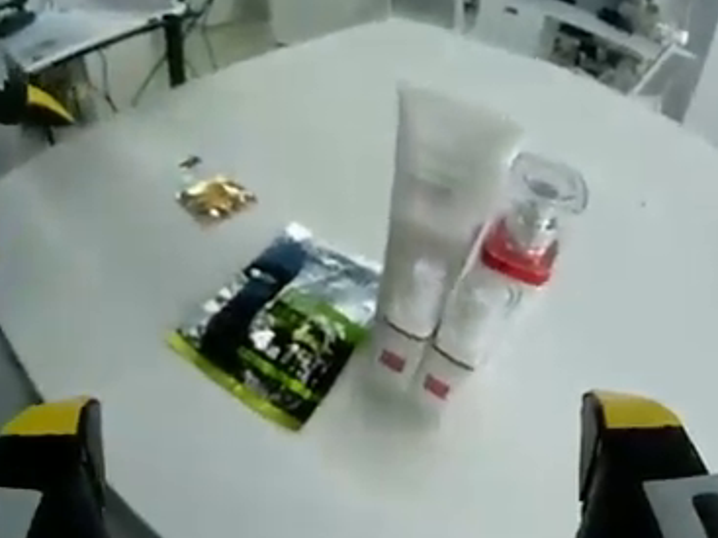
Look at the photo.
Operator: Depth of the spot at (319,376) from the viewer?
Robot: About 10.8 in
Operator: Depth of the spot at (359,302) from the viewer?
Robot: About 12.7 in
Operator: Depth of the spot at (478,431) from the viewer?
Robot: About 10.2 in
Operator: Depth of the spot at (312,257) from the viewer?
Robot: About 13.9 in
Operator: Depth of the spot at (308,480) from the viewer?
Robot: About 8.9 in
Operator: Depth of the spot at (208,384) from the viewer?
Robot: About 10.3 in
